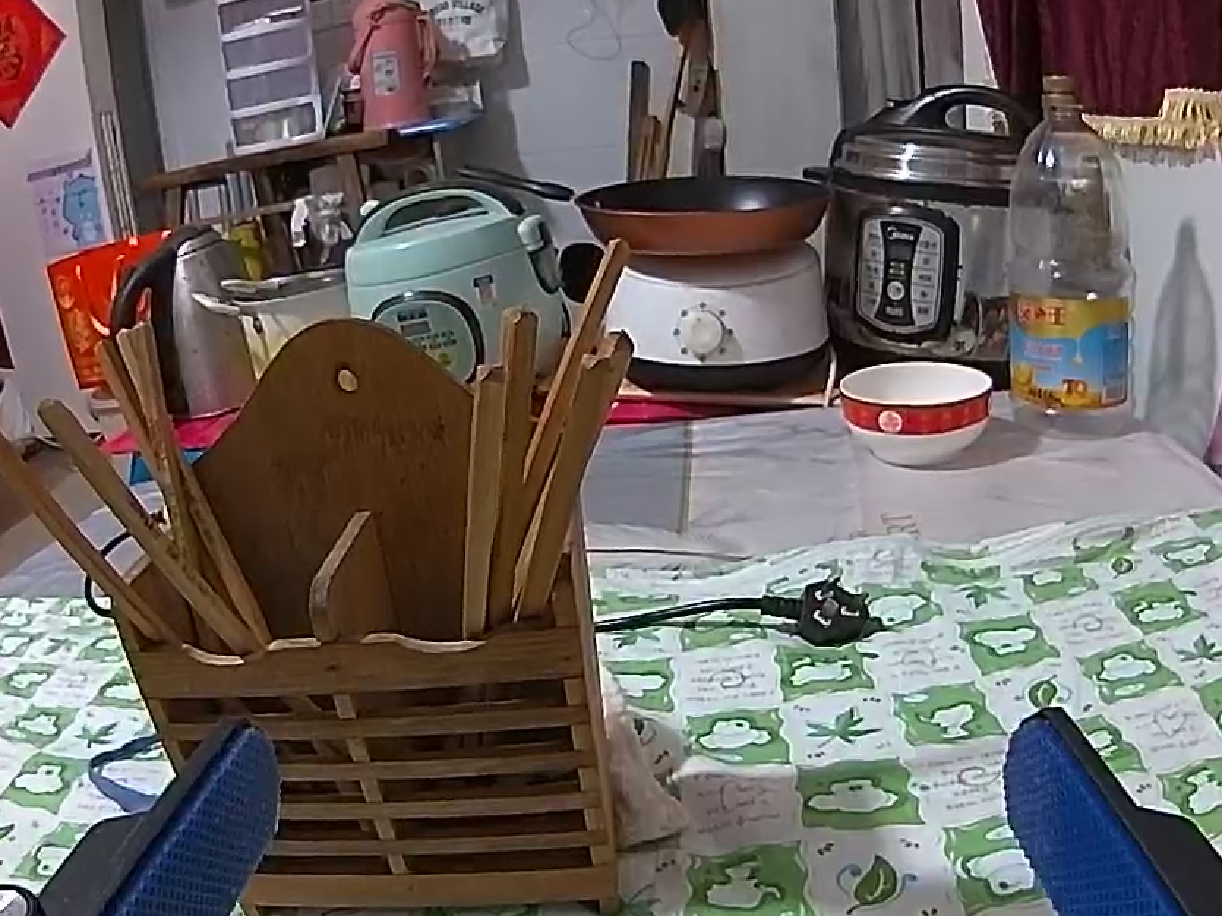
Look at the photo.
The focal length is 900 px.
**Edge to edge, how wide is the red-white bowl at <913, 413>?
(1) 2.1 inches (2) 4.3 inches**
2

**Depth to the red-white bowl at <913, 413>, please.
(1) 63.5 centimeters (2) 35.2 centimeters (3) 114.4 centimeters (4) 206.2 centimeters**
1

